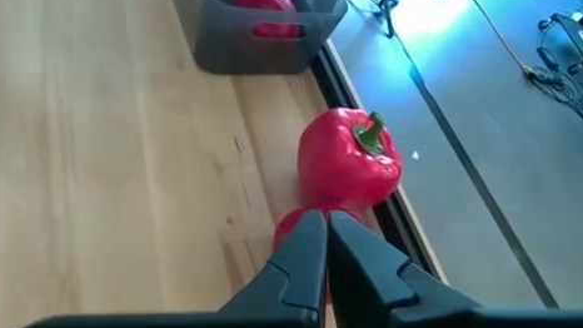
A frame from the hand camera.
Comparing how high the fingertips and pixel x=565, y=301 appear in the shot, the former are higher.
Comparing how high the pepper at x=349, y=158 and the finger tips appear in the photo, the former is higher.
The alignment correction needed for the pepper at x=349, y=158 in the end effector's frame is 3 centimetres to the right and 4 centimetres down.
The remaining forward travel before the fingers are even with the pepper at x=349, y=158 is 17 centimetres.
